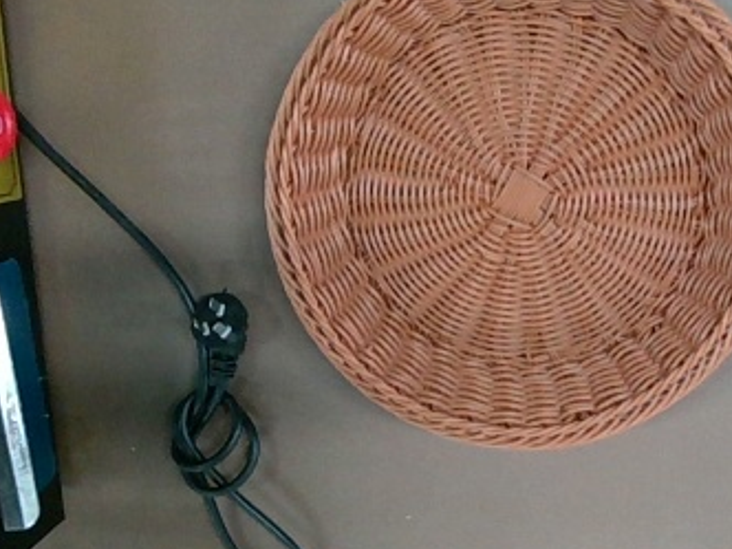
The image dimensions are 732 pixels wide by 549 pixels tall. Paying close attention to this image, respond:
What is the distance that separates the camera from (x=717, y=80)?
1.473 feet

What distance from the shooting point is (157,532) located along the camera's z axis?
24.88 inches

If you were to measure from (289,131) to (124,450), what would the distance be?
27.2 centimetres

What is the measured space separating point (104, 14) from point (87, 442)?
0.29 meters

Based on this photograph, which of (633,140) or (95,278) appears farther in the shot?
(95,278)

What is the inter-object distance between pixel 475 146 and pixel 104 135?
0.24 meters

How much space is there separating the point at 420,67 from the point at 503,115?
2.24 inches

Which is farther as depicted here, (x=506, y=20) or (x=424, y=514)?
(x=424, y=514)

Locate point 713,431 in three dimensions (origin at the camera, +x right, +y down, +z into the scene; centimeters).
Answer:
(22.7, 10.3, 53.3)

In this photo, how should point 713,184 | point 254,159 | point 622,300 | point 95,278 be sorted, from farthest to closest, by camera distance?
point 95,278
point 254,159
point 622,300
point 713,184

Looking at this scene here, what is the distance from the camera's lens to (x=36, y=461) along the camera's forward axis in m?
0.56

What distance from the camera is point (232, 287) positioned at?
0.58 metres

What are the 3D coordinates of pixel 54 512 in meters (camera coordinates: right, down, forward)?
(-0.211, 0.164, 0.611)

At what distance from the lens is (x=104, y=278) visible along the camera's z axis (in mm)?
597

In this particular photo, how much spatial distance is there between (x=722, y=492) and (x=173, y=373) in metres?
0.38

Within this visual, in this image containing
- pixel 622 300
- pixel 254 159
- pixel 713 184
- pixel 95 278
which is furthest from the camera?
pixel 95 278

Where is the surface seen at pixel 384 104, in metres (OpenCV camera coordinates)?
(0.013, -0.101, 0.519)

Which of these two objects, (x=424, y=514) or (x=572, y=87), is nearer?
(x=572, y=87)

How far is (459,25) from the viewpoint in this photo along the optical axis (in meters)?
0.50

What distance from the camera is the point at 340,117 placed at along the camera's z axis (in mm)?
516

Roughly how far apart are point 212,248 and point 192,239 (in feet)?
0.05

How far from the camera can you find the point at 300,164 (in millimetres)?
510

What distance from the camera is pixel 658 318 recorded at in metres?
0.51
